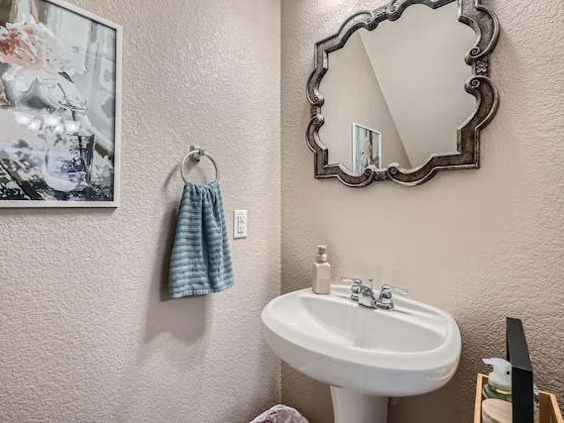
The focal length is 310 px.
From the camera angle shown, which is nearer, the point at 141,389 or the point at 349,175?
the point at 141,389

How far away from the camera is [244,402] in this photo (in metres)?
1.34

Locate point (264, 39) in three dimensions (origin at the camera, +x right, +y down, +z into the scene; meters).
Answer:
(-0.08, -0.81, 1.44)

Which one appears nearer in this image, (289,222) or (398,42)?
(398,42)

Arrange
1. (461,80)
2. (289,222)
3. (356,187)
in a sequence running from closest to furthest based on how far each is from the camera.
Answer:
(461,80), (356,187), (289,222)

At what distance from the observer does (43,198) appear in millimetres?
824

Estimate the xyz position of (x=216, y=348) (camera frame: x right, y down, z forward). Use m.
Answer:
(-0.27, 0.55, 1.24)

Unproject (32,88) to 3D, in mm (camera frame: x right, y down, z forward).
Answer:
(-653, -321, 801)

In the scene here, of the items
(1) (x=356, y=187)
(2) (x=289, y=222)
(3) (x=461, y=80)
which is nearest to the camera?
(3) (x=461, y=80)

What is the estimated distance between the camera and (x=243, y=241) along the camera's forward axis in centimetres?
134

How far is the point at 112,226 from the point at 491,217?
1162 millimetres

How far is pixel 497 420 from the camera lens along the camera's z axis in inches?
24.0

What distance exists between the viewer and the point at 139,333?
1.02 m

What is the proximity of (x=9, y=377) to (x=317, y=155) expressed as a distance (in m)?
1.22

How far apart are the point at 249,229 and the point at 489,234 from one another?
881mm

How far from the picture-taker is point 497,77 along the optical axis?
36.7 inches

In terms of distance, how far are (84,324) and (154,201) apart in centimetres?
42

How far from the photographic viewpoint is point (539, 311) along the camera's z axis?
855mm

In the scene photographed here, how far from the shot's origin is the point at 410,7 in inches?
43.1

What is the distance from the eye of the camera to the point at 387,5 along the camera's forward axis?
1.15m

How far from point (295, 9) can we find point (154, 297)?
1403 millimetres

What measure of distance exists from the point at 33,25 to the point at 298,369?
3.71 ft

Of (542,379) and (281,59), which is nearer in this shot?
(542,379)
